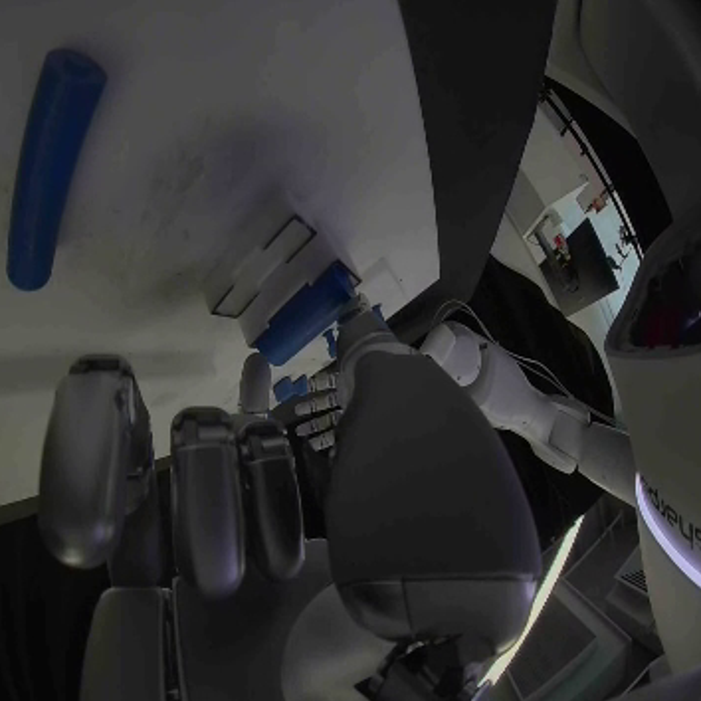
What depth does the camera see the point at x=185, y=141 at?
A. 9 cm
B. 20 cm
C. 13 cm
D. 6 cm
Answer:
D
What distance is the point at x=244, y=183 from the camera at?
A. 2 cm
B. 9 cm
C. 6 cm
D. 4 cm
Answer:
B
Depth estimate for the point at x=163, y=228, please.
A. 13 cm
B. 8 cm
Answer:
B
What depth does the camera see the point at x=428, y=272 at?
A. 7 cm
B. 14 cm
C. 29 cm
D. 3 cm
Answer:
C
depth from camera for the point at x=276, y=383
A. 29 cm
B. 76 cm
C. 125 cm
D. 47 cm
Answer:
A
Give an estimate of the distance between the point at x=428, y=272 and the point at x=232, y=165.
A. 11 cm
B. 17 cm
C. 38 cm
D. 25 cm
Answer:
D
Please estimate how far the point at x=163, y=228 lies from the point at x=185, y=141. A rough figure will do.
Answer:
3 cm
